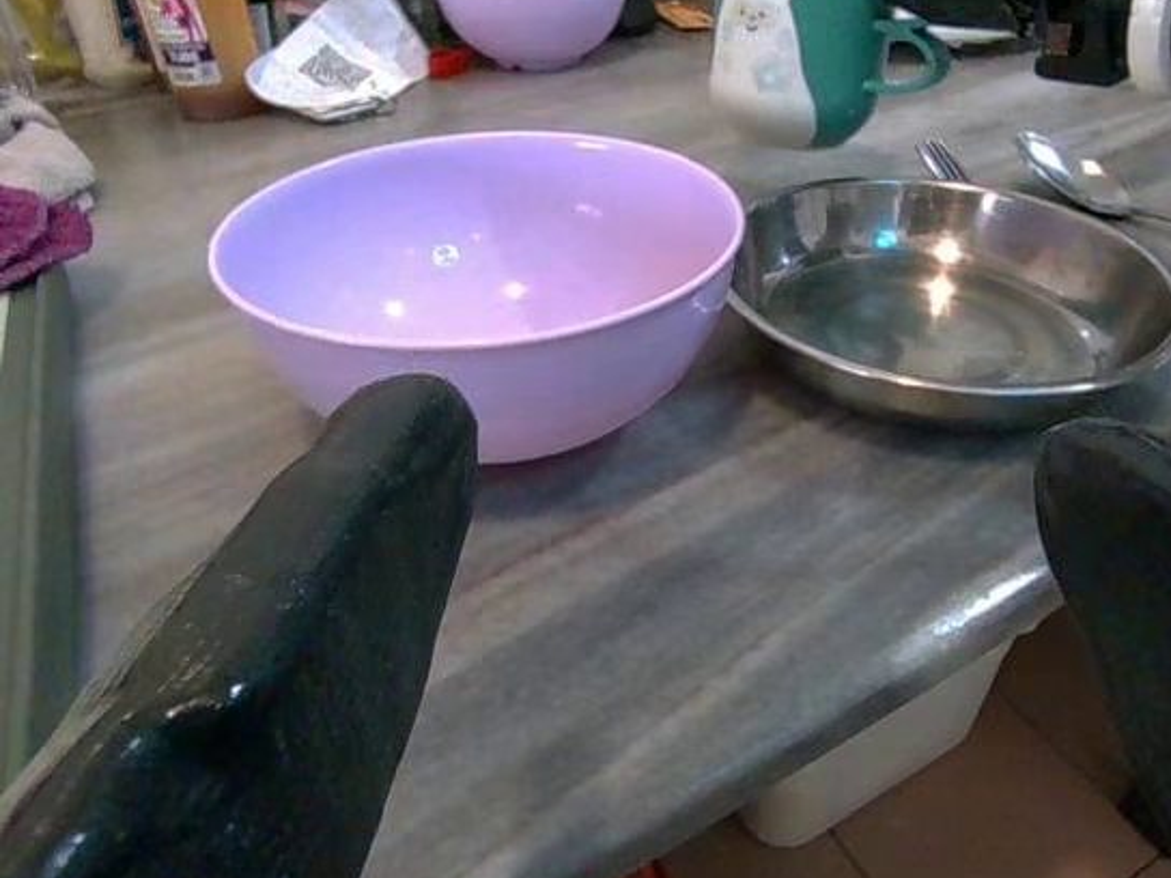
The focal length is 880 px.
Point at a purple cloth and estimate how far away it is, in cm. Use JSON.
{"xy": [39, 235], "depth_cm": 30.8}
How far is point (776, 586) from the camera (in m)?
0.224
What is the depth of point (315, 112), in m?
0.507
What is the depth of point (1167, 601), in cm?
7.7
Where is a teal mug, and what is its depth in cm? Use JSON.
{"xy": [806, 35], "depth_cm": 34.5}
